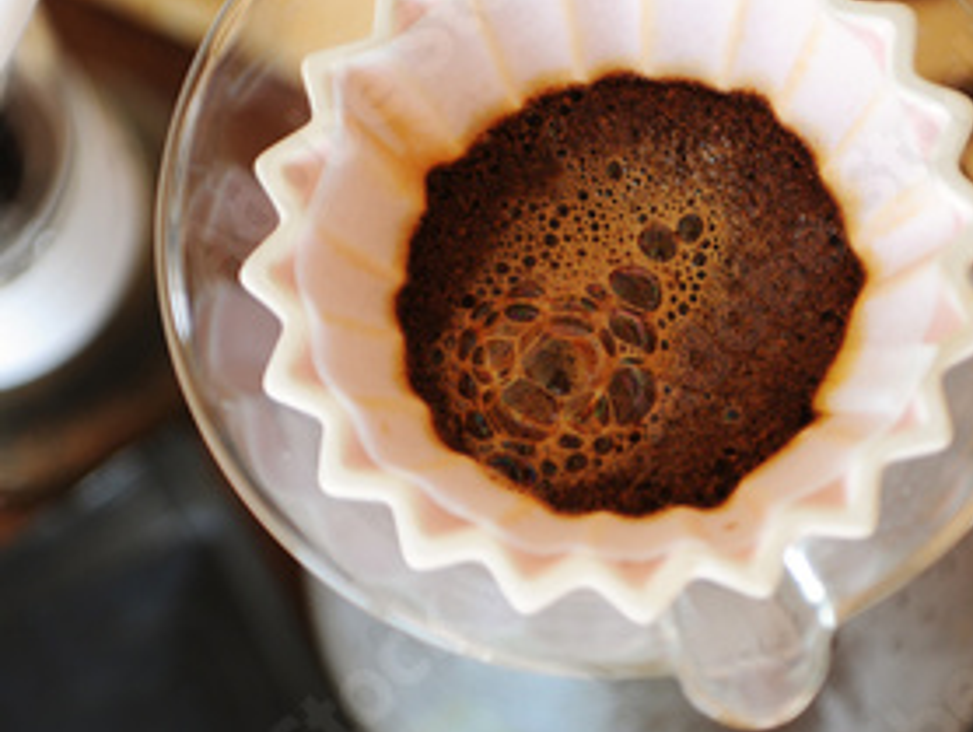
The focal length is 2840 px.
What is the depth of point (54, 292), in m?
0.567
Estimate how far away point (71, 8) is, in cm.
62.7
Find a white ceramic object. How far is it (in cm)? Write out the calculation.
Position in the image: (565, 43)
Edges: (278, 316), (964, 141)
Apparent span = √((964 - 278)² + (316 - 141)²) = 708 px
True span ≈ 10.9 cm
Distance from the camera = focal length × true span / apparent span = 2840 × 10.9 / 708 = 43.7 cm
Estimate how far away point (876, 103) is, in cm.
43.7
